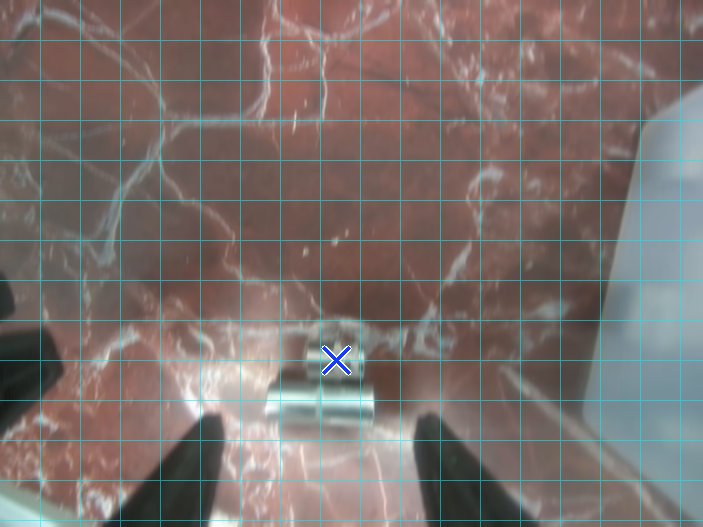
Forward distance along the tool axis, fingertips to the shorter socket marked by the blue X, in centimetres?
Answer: 3.8 centimeters or so.
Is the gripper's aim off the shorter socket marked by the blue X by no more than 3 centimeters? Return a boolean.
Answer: true
